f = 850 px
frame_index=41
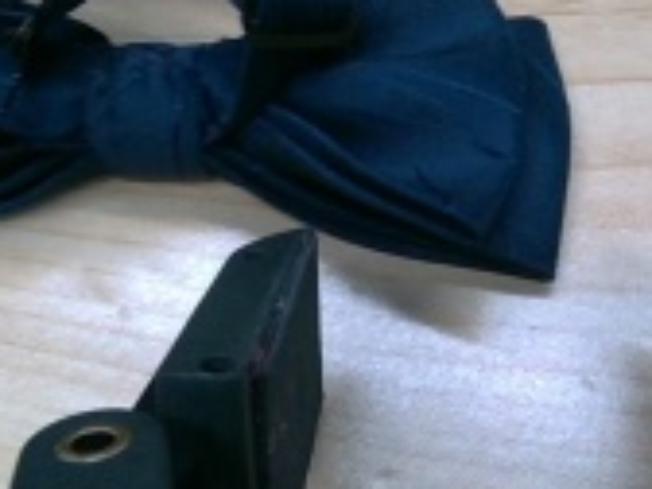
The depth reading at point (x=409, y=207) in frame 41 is 11.4 cm.
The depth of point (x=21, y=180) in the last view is 12.9 cm.
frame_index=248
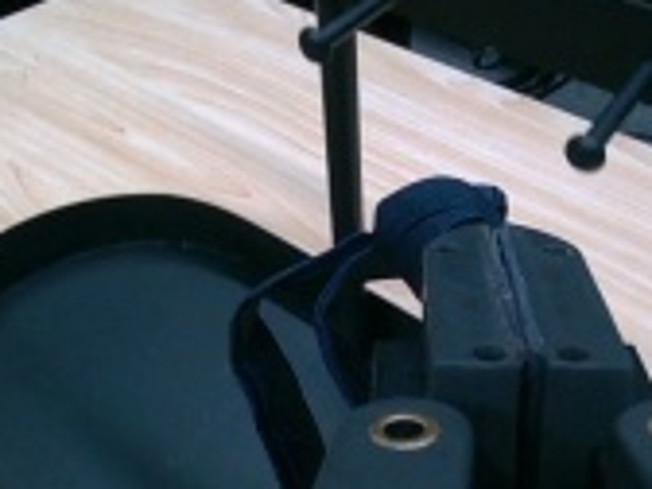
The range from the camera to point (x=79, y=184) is 46.8 cm.
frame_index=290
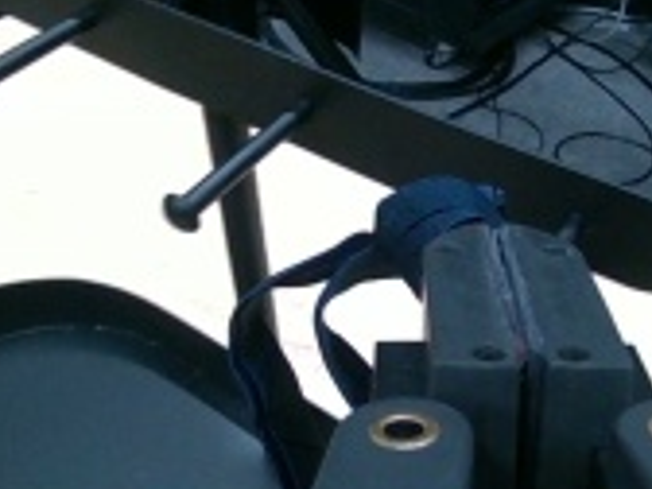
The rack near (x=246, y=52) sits 19.2 cm from the camera.
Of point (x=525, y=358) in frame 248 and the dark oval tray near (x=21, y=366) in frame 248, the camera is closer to point (x=525, y=358) in frame 248.
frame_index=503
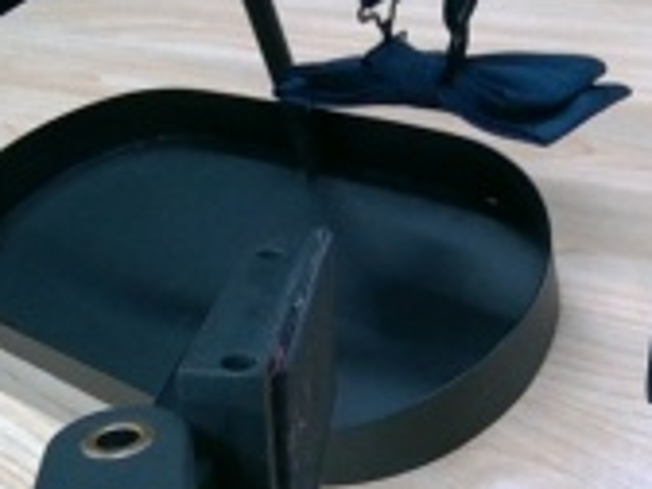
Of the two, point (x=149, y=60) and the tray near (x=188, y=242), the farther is point (x=149, y=60).
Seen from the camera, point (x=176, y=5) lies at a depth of 61.4 cm.
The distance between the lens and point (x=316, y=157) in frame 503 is 39.0 cm.
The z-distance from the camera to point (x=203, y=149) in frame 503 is 44.3 cm.
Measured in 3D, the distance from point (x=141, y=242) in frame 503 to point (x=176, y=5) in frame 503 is 27.3 cm.
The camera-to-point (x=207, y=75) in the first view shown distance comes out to 12.1 cm.
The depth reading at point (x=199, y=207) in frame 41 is 13.0 cm.
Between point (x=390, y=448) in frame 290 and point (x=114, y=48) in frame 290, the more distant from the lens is point (x=114, y=48) in frame 290.
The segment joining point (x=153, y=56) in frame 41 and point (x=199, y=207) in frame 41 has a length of 2.3 cm.
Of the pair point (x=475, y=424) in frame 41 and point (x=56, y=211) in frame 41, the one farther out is point (x=56, y=211) in frame 41.
